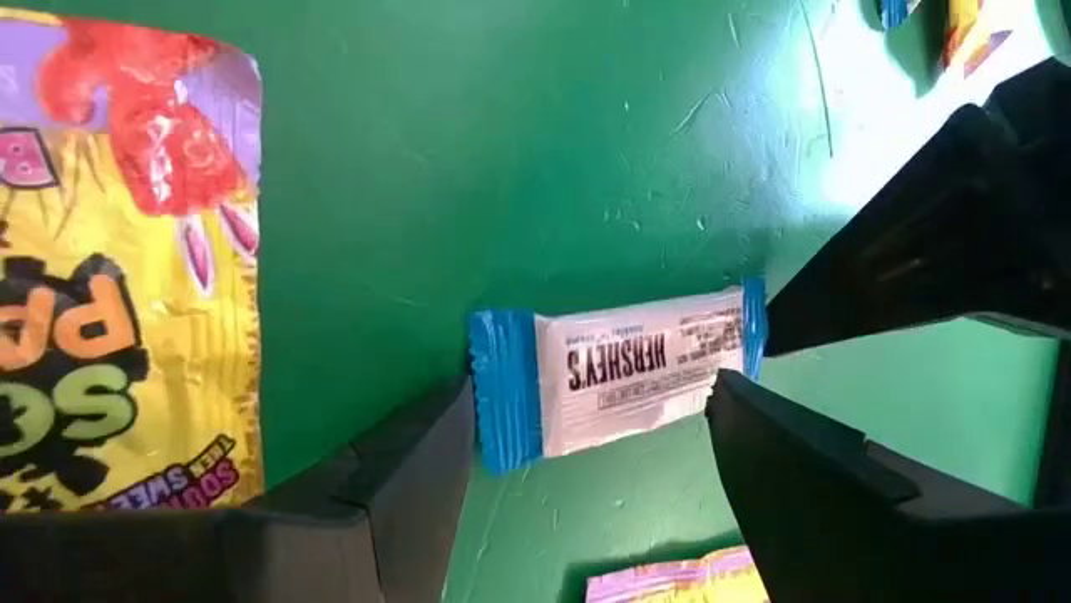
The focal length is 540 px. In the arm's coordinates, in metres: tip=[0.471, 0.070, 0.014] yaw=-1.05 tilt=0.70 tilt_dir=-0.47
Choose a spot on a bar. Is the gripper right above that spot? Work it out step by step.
Bar: pixel (620, 379)
Where the gripper would land: (563, 387)
Gap right in the picture ≈ 0.016 m
Gap up in the picture ≈ 0.001 m
Picture right, in the arm's axes = (cos(yaw), sin(yaw)) = (cos(-1.05), sin(-1.05)) = (0.498, -0.867)
Picture up, in the arm's axes = (-sin(yaw), cos(yaw)) = (0.867, 0.498)
Move = gap right × picture right + gap up × picture up = 0.016 × (0.498, -0.867) + 0.001 × (0.867, 0.498) = (0.009, -0.013) m
Goal = tip + move = (0.471, 0.070) + (0.009, -0.013) = (0.480, 0.057) m
Distance to move = √(0.009² + (-0.013)²) = 0.016 m
Lined up (within 0.02 m)? 0.016 < 0.02, so yes
